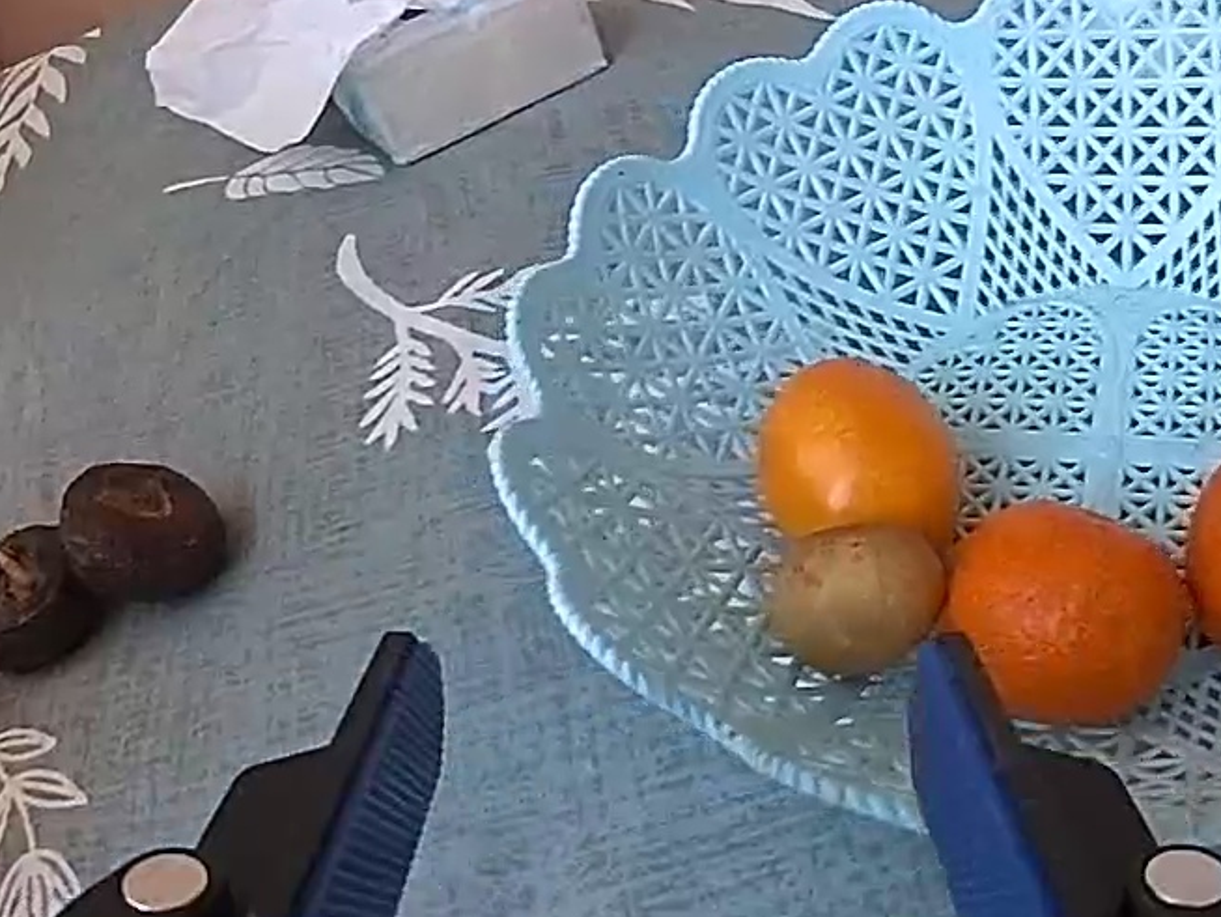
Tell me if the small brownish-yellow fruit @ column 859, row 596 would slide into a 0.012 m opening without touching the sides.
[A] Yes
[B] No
[B]
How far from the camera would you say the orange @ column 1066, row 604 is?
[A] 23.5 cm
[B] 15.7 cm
[B]
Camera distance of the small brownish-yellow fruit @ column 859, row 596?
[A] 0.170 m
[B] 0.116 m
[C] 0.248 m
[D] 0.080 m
[A]
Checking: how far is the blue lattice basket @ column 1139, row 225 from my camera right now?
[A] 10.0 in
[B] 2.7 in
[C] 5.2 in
[A]
